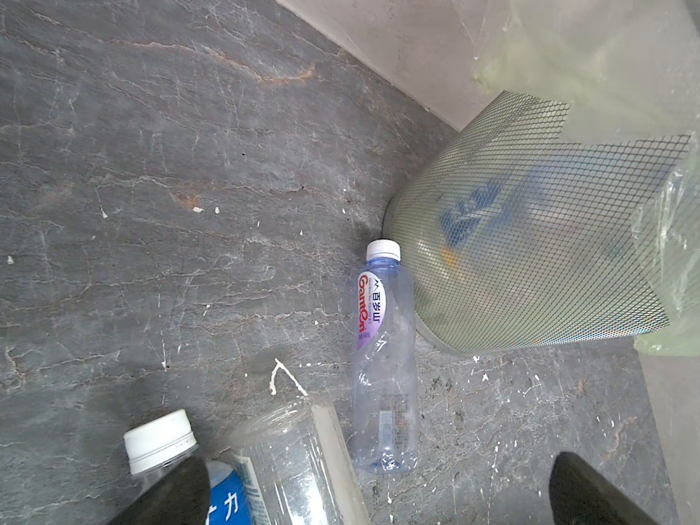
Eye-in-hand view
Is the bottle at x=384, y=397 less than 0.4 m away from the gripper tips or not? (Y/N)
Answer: Y.
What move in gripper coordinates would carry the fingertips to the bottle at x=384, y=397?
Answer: 0.004 m right; 0.126 m down; 0.157 m forward.
